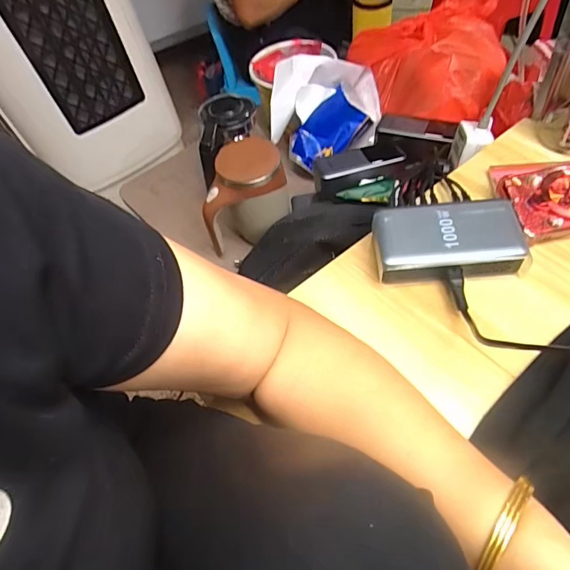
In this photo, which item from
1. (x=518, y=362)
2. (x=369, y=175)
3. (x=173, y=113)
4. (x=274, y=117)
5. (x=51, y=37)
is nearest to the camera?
(x=518, y=362)

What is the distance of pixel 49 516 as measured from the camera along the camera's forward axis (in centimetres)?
15.2

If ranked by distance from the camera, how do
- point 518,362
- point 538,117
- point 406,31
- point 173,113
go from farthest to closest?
1. point 173,113
2. point 406,31
3. point 538,117
4. point 518,362

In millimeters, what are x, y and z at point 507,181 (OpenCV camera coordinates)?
(226, -99, 415)

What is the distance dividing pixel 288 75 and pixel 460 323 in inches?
21.19

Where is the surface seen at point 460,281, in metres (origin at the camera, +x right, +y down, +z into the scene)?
(0.157, 0.000, 0.356)

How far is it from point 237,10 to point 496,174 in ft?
3.771

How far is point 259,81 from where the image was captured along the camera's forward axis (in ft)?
2.559

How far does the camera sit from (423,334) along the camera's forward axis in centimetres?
34.7

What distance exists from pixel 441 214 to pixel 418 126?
1.002 ft

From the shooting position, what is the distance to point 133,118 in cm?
111.0

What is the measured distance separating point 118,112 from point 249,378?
99.7 cm

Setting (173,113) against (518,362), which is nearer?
(518,362)

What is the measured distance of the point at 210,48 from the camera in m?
1.684

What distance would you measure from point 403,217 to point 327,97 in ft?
1.267

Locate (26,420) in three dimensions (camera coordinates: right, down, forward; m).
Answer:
(-0.084, 0.046, 0.139)

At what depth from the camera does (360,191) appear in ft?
1.853

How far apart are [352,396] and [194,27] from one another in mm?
1862

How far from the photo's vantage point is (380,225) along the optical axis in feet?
1.286

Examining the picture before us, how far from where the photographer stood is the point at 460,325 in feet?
1.137

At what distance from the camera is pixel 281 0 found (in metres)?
1.246

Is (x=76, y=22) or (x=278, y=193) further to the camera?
(x=76, y=22)
